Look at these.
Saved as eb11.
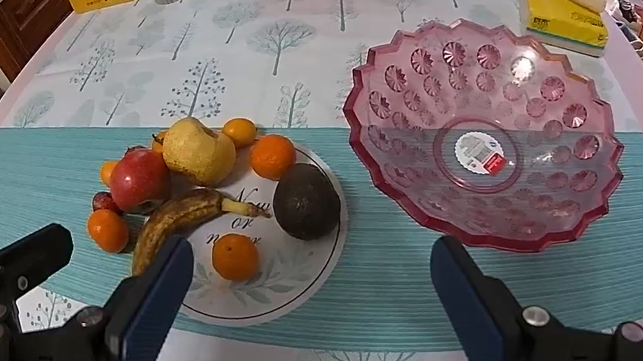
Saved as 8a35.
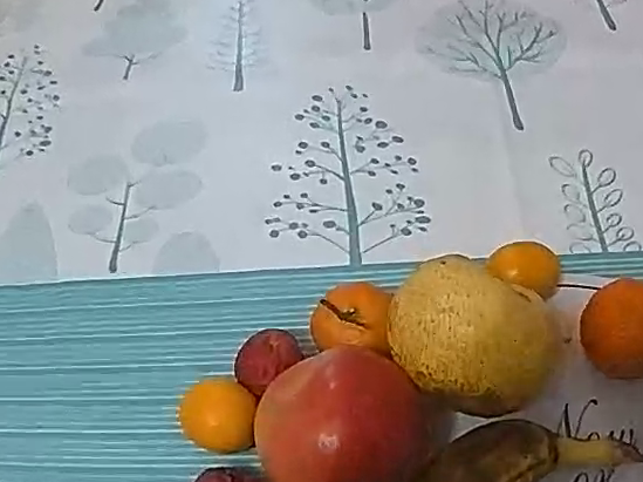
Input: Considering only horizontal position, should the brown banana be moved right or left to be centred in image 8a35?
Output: left
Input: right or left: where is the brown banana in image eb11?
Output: left
